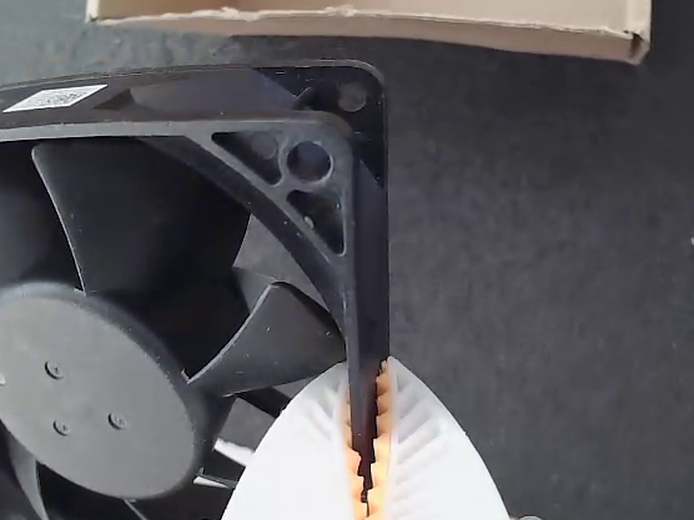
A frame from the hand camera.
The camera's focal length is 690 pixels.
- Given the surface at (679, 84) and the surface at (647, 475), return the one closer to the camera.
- The surface at (679, 84).
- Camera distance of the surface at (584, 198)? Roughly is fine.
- Approx. 24 cm.
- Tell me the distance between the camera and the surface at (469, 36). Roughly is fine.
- Approx. 23 cm.
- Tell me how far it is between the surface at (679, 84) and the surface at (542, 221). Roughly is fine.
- Approx. 8 cm.
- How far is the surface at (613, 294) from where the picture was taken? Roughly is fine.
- Approx. 24 cm.
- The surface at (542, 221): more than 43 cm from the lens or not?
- No.
